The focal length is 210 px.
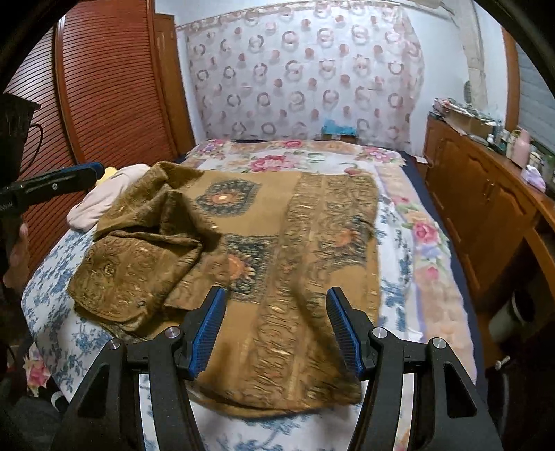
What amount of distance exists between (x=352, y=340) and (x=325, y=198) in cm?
21.0

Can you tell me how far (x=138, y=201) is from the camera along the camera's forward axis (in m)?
0.261

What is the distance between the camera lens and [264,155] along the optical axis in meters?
1.314

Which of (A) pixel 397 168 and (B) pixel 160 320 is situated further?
(A) pixel 397 168

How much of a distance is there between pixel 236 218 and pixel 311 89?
6.249ft

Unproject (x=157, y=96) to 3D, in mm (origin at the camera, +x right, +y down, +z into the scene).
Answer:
(-746, -897, 1012)

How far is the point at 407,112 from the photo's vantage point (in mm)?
1430

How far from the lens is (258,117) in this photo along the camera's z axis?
1897 millimetres

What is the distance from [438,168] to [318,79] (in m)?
1.269

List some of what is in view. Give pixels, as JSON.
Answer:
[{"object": "bed", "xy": [409, 243]}]

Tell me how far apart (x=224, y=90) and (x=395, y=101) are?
1.611 meters

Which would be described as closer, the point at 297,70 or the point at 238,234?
the point at 238,234

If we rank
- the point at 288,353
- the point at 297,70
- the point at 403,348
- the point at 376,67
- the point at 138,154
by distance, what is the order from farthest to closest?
the point at 297,70 → the point at 376,67 → the point at 138,154 → the point at 288,353 → the point at 403,348

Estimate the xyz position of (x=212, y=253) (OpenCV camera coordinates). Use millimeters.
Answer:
(-56, 13, 187)

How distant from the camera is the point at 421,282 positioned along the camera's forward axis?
1.636 feet

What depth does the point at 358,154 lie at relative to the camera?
122.1 cm

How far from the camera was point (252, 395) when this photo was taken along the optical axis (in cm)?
11.8

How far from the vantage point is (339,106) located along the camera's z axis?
1.636m
